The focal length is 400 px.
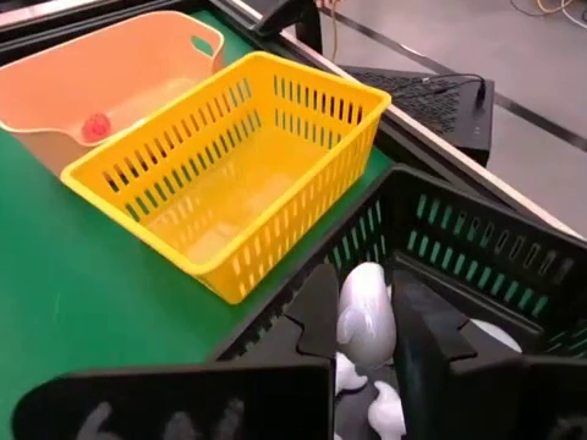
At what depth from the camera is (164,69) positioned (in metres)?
0.358

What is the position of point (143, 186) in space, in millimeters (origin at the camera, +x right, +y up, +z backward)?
(-90, 20, -248)

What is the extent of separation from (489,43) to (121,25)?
214.1 cm

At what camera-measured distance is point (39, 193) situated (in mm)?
300

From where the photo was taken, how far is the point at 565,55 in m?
1.814

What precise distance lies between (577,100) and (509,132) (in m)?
0.403

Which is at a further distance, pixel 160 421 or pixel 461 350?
pixel 461 350

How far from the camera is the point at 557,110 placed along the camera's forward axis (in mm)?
1553

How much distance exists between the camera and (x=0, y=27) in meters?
0.446

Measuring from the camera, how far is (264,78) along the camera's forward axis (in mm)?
285

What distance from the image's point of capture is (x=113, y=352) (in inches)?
8.26

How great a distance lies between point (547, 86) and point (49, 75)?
6.433 ft

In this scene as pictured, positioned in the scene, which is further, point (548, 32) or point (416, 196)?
point (548, 32)

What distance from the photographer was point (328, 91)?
25.8 cm

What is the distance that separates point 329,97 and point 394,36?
2149 millimetres

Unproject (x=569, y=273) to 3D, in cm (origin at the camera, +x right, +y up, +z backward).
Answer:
(11.8, -2.3, -16.0)
